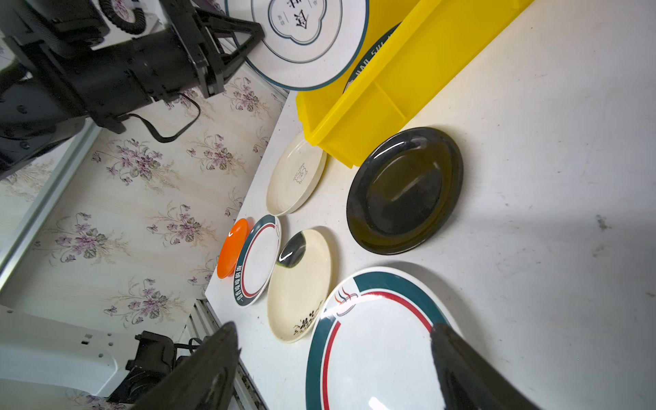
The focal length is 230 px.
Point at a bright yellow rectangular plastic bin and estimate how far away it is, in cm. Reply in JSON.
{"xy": [445, 31], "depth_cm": 24.7}
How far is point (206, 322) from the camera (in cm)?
59.1
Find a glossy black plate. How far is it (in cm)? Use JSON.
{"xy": [406, 185], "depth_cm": 27.6}
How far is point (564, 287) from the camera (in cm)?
15.1
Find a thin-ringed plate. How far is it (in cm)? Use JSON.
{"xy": [260, 249], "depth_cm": 49.8}
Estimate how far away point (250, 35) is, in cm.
29.8
